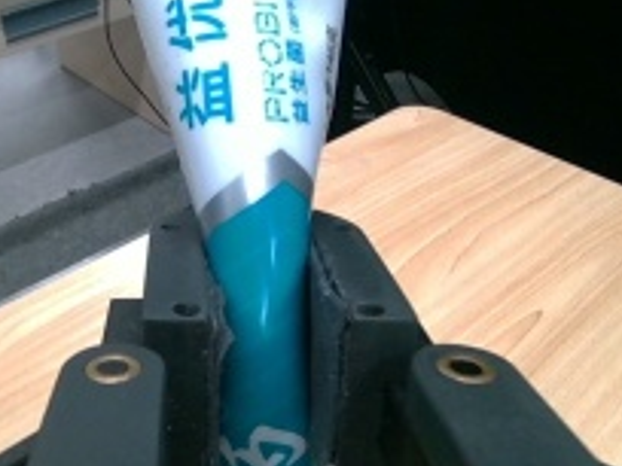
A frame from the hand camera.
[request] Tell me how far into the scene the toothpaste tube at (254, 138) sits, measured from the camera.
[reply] 0.090 meters
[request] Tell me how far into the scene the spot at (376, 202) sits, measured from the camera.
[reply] 0.422 meters
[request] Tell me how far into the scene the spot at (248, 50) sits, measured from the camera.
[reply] 0.090 meters
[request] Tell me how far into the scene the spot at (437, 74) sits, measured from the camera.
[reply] 1.555 meters
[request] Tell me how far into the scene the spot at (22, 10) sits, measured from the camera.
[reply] 1.235 meters
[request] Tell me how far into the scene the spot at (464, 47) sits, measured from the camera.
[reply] 1.464 meters
